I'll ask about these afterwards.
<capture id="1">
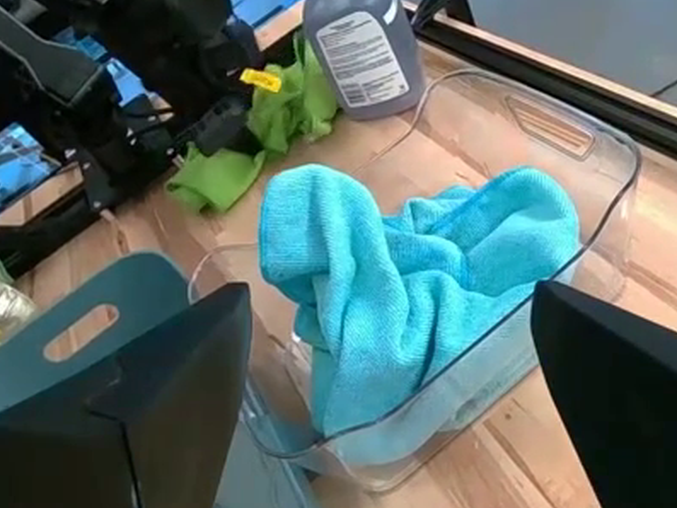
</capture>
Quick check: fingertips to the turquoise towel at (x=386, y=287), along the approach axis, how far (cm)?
18.2 centimeters
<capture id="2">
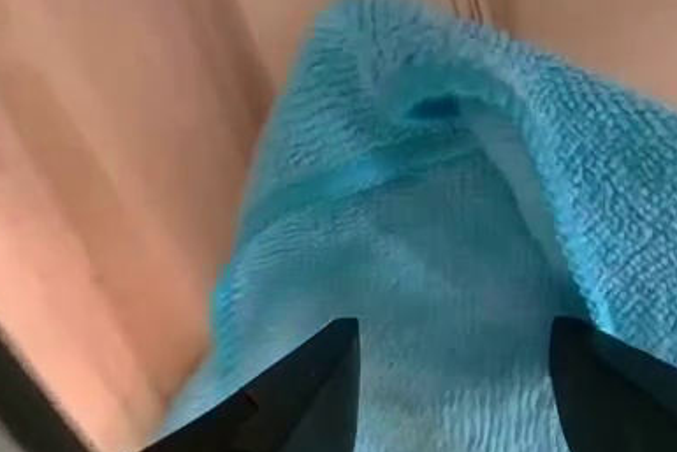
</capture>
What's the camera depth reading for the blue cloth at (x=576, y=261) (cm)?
10.7 centimeters
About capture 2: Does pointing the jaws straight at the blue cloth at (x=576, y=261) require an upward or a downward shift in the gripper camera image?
Up
